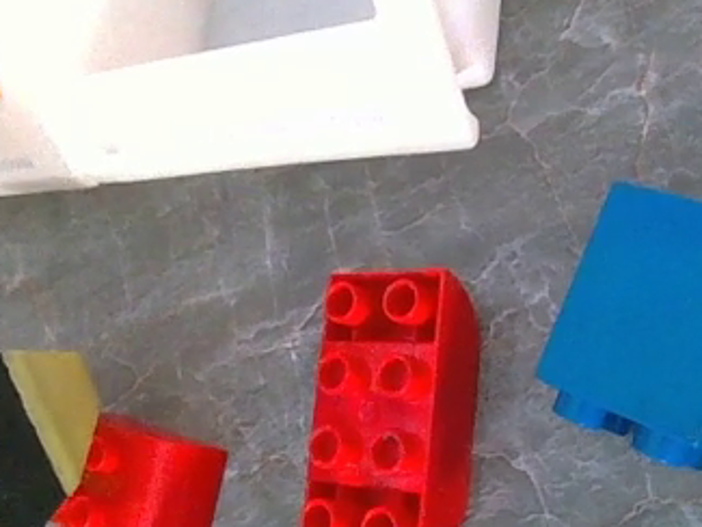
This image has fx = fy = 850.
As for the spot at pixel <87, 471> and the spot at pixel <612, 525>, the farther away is the spot at pixel <87, 471>.
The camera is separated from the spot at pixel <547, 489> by 174 millimetres.
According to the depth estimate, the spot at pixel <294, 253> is 232 millimetres from the camera.
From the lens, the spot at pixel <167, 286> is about 259 millimetres away.
